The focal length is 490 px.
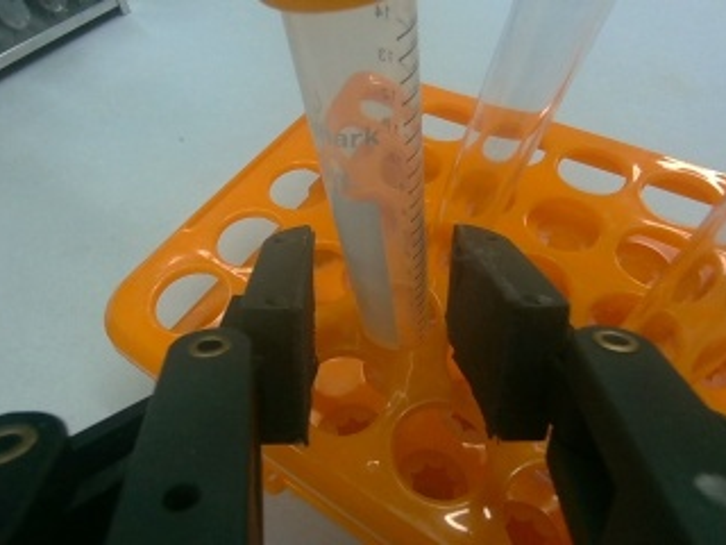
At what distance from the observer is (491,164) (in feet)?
0.33

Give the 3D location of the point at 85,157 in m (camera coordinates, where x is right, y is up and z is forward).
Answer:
(-0.131, 0.054, 0.227)

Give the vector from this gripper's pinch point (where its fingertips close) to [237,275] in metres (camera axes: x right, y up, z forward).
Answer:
(-0.035, 0.006, 0.004)

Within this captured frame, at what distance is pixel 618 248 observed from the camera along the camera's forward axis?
0.12 m

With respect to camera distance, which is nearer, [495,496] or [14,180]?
[495,496]

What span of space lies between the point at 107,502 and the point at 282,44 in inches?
10.69

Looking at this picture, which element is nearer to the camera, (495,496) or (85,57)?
(495,496)

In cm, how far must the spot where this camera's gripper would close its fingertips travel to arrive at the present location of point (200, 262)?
4.9

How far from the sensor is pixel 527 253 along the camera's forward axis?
121 millimetres

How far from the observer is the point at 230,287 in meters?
0.11

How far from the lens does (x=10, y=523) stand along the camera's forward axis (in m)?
0.04

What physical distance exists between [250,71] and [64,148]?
0.334 feet

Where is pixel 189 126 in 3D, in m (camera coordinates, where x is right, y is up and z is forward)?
(-0.085, 0.072, 0.238)

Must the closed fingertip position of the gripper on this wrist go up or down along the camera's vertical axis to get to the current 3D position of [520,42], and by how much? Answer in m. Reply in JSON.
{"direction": "up", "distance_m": 0.044}

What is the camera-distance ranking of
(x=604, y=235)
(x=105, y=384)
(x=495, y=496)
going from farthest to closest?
1. (x=105, y=384)
2. (x=604, y=235)
3. (x=495, y=496)

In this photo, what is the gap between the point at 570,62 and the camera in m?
0.08

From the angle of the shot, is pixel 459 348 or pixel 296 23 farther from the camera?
pixel 459 348

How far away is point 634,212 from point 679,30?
0.676 feet

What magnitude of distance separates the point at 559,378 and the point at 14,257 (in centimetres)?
20.9

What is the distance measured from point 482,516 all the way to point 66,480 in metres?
0.07

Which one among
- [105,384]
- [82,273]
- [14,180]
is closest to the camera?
[105,384]

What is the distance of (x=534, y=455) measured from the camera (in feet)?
0.30

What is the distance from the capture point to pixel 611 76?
246mm

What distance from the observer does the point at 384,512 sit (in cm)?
8.9

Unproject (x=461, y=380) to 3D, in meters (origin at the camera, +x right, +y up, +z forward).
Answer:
(0.020, -0.022, 0.103)

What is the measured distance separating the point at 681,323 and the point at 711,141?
15.0 cm

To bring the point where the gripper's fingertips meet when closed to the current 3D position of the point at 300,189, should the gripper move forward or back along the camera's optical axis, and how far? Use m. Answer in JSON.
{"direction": "forward", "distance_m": 0.037}
